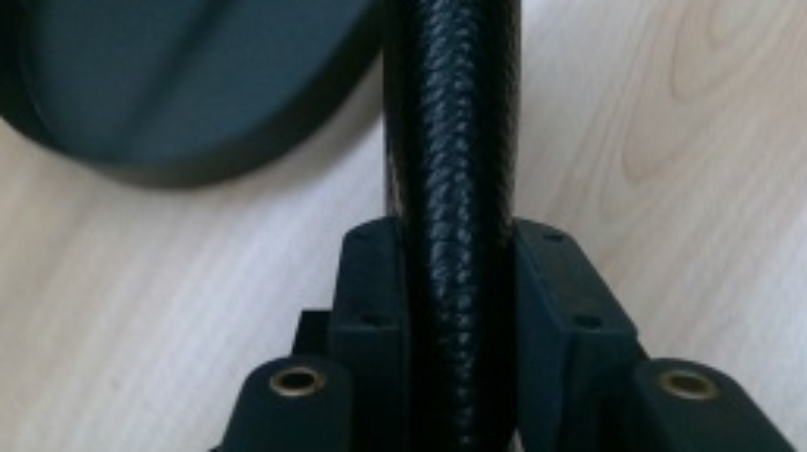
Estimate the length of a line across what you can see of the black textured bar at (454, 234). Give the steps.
Real size: about 1.6 cm
Endpoints: (398, 236), (508, 234)
Size in pixels = sqrt((508 - 398)^2 + (236 - 234)^2) = 110 px
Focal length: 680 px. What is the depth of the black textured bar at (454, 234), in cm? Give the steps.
Distance from the camera = focal length * real size / size in pixels = 680 * 1.6 / 110 = 9.9 cm
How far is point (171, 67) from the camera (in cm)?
25.2
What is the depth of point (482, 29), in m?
0.097
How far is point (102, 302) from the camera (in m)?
0.239
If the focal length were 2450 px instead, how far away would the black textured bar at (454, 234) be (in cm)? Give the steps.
Distance from the camera = focal length * real size / size in pixels = 2450 * 1.6 / 110 = 35.6 cm
